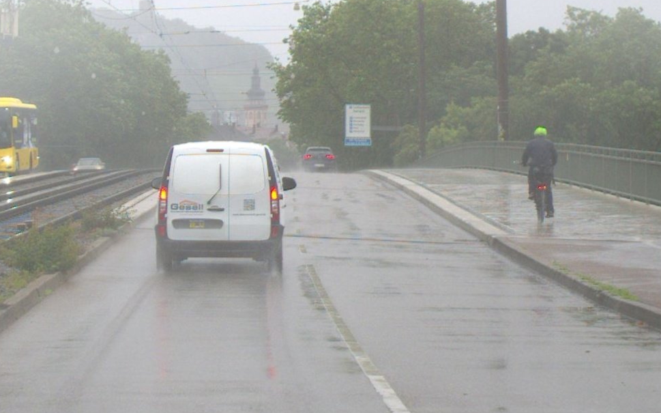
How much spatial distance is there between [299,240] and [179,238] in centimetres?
159

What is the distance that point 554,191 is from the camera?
44.7 meters

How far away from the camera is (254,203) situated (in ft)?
102

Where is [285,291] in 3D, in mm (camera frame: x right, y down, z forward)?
(-601, 1117, 30999)

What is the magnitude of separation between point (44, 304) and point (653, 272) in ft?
29.4

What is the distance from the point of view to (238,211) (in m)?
30.9

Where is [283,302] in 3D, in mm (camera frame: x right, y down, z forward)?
(-629, 1268, 31182)

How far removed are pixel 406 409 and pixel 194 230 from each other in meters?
16.5

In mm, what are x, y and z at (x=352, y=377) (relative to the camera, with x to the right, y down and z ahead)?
(154, 1192, 16500)

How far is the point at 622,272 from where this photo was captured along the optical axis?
95.7 feet

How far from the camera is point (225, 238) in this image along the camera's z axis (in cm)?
3098

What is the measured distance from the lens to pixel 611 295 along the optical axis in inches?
1066

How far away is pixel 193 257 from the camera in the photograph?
102 ft

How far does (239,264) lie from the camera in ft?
103

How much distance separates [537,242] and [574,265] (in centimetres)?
543

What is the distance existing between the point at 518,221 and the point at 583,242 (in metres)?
6.94

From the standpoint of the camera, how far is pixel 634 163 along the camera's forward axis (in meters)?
58.9
